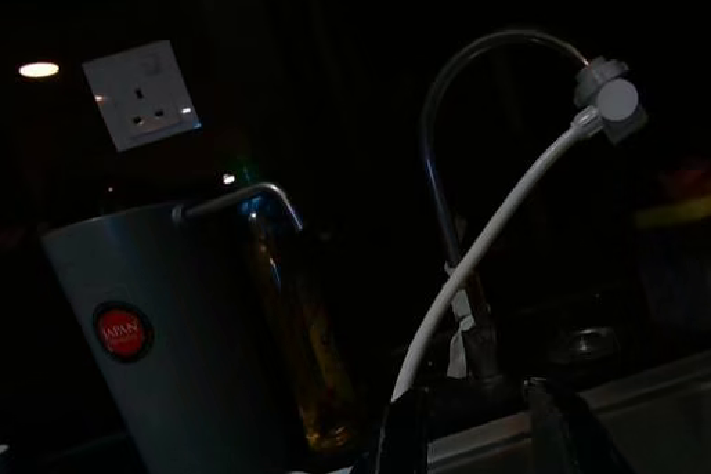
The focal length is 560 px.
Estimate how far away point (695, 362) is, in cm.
48.2
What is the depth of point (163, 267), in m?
0.41
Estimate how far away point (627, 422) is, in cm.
45.3
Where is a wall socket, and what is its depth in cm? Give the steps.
Pixel: (139, 89)
Endpoints: (125, 51), (157, 139)
Size in pixels = √((157 - 125)² + (139 - 51)²) = 94 px
True size ≈ 8.4 cm
Depth = focal length × true size / size in pixels = 560 × 8.4 / 94 = 50.0 cm
